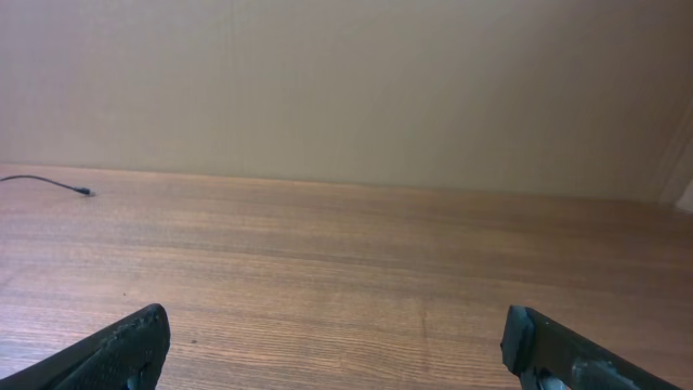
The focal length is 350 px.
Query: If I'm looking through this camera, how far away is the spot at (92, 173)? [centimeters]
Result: 63.7 centimeters.
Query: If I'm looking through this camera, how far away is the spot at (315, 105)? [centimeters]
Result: 58.6 centimeters.
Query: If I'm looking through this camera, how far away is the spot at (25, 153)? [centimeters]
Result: 66.3 centimeters.
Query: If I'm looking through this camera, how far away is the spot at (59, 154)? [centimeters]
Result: 65.8 centimeters.
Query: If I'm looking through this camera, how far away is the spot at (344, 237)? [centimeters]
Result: 47.4 centimeters.
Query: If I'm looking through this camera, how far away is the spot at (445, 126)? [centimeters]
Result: 58.5 centimeters.
